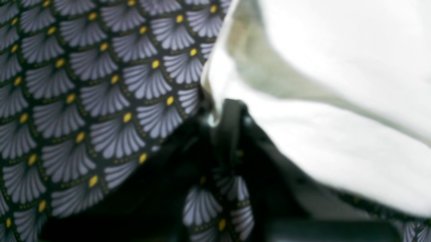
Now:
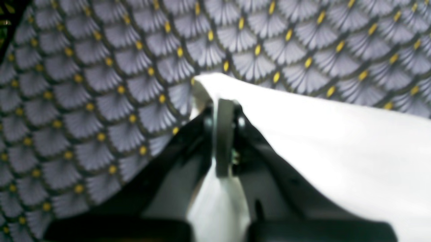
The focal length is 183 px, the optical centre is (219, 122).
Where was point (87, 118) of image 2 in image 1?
[48, 40]
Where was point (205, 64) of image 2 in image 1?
[193, 0]
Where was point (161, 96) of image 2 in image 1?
[143, 25]
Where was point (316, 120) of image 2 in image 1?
[299, 62]
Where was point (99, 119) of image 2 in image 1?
[64, 41]
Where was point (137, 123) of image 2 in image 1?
[112, 50]
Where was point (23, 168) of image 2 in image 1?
out of view
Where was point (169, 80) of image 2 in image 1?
[153, 11]
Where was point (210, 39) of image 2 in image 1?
out of view
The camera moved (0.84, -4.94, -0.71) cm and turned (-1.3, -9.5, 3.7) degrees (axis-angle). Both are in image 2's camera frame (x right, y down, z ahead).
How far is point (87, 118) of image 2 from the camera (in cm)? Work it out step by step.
Match in image 1: (48, 40)
Lens distortion: small
Corrected for the turn = (48, 40) rotated by (1.3, 9.5, -3.7) degrees = (92, 55)
Shift in y = 55 - 118 = -63 px
Pixels from centre = 55 - 122 = -67 px
Depth = (focal length * move down - pixels from centre * move ahead) / shift = (183 * (-4.94) - (-67) * (-0.71)) / (-63) = (-904.02 - 47.57) / (-63) = -951.59 / (-63) = 15.1 cm
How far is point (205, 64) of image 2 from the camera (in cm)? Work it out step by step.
Match in image 1: (193, 0)
Lens distortion: small
Corrected for the turn = (193, 0) rotated by (1.3, 9.5, -3.7) degrees = (215, -3)
Shift in y = -3 - 64 = -67 px
Pixels from centre = -3 - 122 = -125 px
Depth = (focal length * move down - pixels from centre * move ahead) / shift = (183 * (-4.94) - (-125) * (-0.71)) / (-67) = (-904.02 - 88.75) / (-67) = -992.77 / (-67) = 14.8 cm
